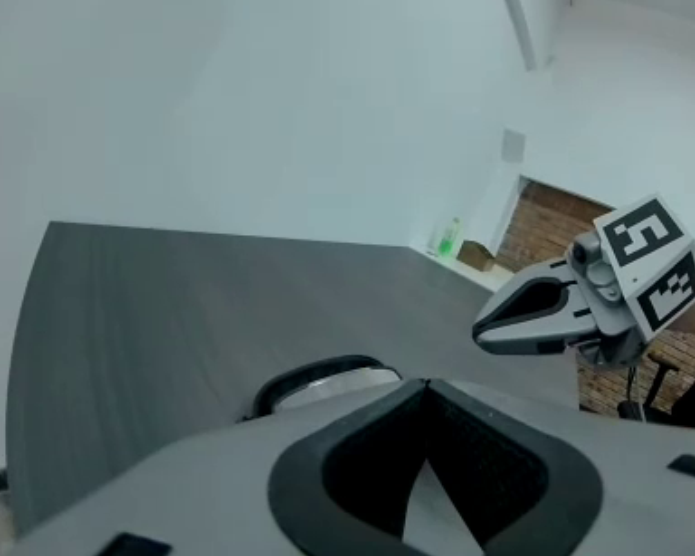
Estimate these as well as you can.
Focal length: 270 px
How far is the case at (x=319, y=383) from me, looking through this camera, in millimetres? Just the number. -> 257
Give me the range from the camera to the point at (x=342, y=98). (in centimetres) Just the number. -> 64.9
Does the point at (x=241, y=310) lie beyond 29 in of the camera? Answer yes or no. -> no
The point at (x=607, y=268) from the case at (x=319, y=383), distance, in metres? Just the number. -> 0.267
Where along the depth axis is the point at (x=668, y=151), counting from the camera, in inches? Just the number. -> 29.6
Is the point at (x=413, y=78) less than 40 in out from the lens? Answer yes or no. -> yes
